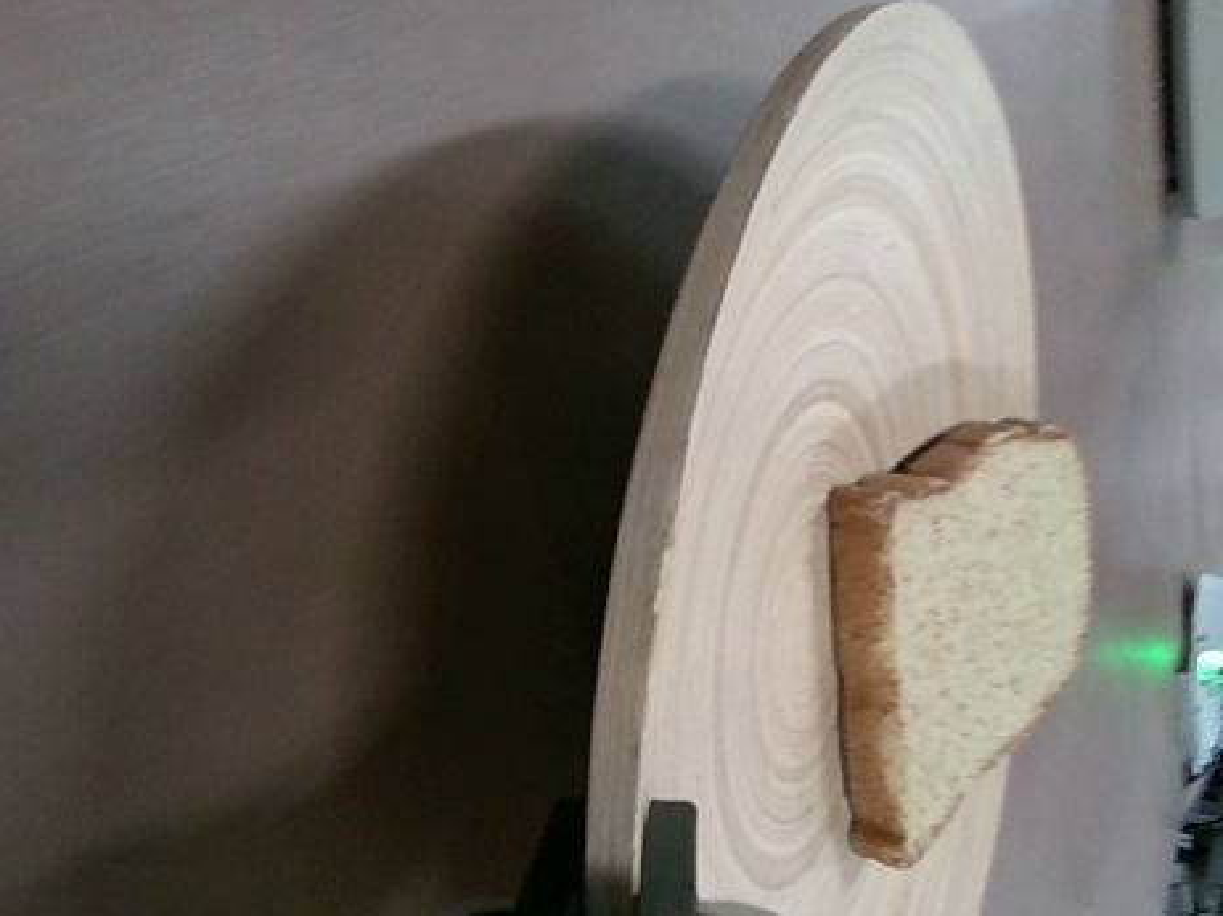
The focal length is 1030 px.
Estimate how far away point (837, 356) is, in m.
0.262
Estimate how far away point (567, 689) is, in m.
0.225
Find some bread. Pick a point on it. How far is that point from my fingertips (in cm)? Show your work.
Where the fingertips would meet: at (619, 899), depth ≈ 16.4 cm
Bread: at (959, 559), depth ≈ 29.1 cm
Ahead = object depth - fingertip depth = 29.1 - 16.4 = 12.7 cm
Right of the fingertips ≈ 8.9 cm
Down from the fingertips ≈ -4.9 cm
Total distance = √(ahead² + right² + down²) = √(12.7² + 8.9² + (-4.9)²) = 16.3 cm
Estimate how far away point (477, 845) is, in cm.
20.2
